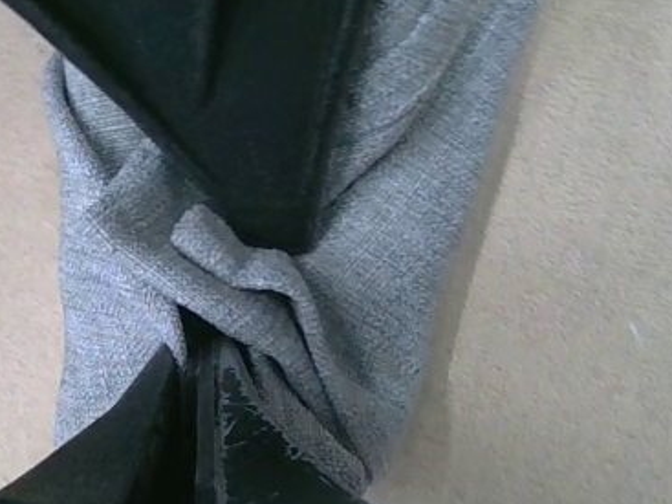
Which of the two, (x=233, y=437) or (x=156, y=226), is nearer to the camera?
(x=233, y=437)

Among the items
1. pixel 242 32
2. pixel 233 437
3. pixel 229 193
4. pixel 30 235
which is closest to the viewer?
pixel 233 437

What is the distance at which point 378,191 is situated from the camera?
15.3 centimetres

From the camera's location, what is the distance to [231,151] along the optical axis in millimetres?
136

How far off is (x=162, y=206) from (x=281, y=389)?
0.04 meters

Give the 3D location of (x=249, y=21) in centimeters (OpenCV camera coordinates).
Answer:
(-1.3, -3.5, 11.8)

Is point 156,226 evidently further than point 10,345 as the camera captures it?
No

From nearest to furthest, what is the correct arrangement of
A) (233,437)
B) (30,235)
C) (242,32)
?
1. (233,437)
2. (242,32)
3. (30,235)

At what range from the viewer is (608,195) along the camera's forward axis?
0.15m

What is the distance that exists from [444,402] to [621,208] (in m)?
0.05

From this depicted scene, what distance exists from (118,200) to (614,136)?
93mm

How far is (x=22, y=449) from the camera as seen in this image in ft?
0.64

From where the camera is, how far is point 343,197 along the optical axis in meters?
0.15

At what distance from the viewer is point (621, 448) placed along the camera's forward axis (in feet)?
0.51

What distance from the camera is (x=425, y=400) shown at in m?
0.16

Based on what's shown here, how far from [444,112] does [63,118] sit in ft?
0.25

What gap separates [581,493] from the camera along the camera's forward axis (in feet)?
0.51

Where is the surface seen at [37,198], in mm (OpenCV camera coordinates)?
(-75, -13, 189)

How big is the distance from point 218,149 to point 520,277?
6.4 centimetres

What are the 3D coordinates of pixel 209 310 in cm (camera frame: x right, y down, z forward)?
(-2.3, 1.1, 14.2)

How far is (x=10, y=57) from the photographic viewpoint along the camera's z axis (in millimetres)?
189

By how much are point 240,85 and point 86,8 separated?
0.03 meters

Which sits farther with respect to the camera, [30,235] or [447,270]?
[30,235]
